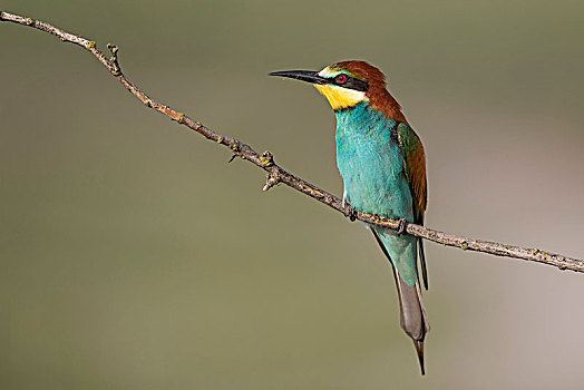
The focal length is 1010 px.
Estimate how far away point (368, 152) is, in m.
0.661
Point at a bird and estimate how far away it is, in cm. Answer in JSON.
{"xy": [380, 174], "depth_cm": 66.3}
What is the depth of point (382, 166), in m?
0.663
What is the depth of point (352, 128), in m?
0.663
